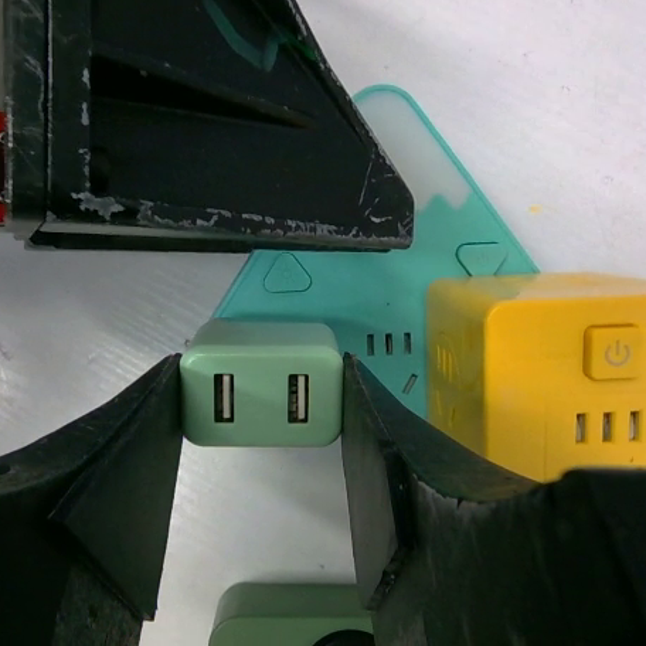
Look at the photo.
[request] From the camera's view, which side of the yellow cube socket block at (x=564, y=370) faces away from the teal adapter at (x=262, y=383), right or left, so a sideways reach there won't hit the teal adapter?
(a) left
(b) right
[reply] b
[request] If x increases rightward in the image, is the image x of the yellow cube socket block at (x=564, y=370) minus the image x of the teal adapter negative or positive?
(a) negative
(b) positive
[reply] b
